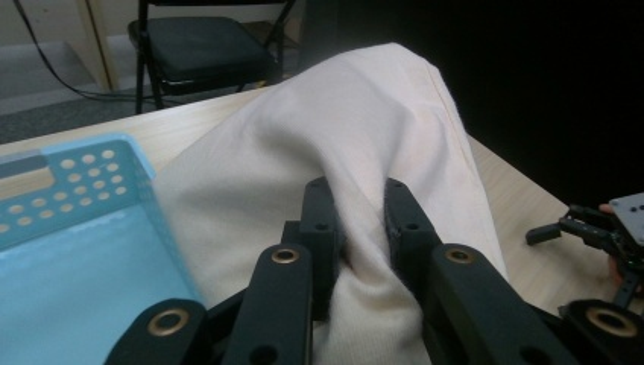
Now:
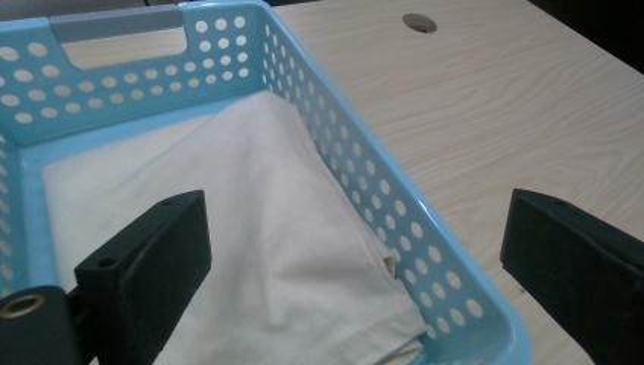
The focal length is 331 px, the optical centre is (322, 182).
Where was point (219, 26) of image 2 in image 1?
[87, 160]
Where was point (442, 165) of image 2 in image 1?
hidden
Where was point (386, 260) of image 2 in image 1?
out of view
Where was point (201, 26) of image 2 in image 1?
[67, 164]
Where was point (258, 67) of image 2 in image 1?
[135, 184]
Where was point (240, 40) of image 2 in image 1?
[112, 167]
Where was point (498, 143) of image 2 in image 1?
hidden
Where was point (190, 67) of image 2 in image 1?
[60, 197]
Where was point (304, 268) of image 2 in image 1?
out of view
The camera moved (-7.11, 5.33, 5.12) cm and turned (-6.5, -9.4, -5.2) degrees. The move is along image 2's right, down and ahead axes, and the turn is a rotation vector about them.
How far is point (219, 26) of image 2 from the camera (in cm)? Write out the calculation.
In image 1: (87, 160)
Lens distortion: small
Without the rotation = (87, 160) rotated by (6.5, 9.4, 5.2) degrees = (162, 108)
Disparity in y = 108 − 26 = 82 px
Pixels from centre = 108 − 182 = -74 px
Depth = (focal length × move down − pixels from centre × move ahead) / disparity = (331 × 5.33 − (-74) × 5.12) / 82 = (1764.23 − (-378.88)) / 82 = 2143.11 / 82 = 26.1 cm
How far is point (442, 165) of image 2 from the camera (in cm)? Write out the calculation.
In image 1: hidden, so can't triangulate
Estimated depth ≈ 30.1 cm
